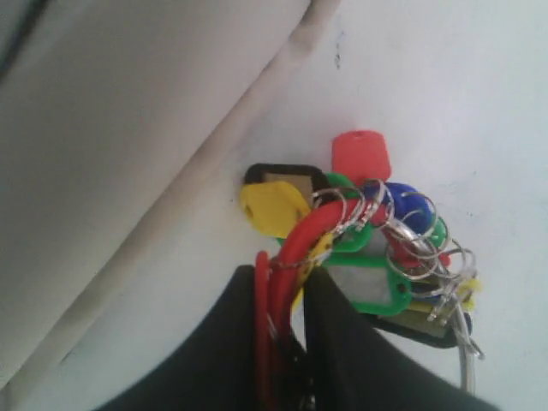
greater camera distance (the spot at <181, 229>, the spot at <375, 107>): The spot at <375, 107>.
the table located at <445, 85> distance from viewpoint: 214mm.
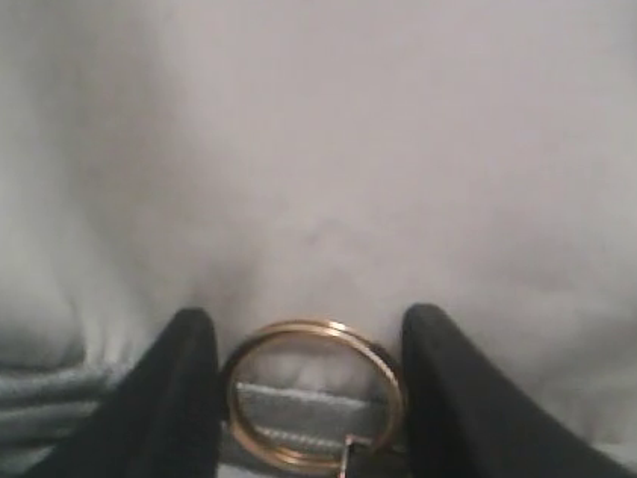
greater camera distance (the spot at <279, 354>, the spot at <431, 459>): The spot at <279, 354>.
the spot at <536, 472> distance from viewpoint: 74mm.
